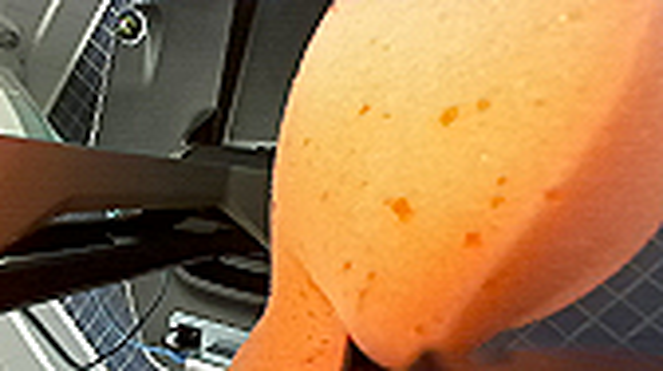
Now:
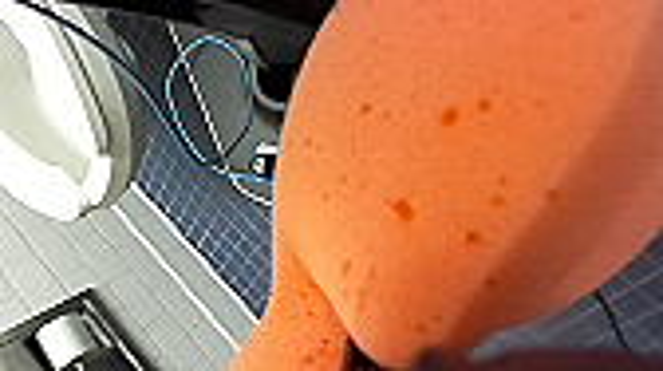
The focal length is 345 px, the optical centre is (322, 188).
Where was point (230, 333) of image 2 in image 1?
out of view
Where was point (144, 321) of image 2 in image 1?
out of view
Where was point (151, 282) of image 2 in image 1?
out of view
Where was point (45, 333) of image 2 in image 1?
out of view
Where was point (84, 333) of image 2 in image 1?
out of view
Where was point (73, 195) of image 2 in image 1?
out of view
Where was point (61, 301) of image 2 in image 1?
out of view
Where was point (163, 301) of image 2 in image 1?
out of view
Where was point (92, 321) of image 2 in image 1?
out of view
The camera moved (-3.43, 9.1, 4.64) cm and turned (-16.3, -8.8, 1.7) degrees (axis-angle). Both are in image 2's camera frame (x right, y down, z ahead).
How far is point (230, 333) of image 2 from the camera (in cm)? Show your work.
Same point in image 1: out of view, so can't triangulate
Estimated depth ≈ 96.6 cm
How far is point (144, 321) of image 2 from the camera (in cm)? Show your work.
Same point in image 1: out of view, so can't triangulate
Estimated depth ≈ 88.7 cm
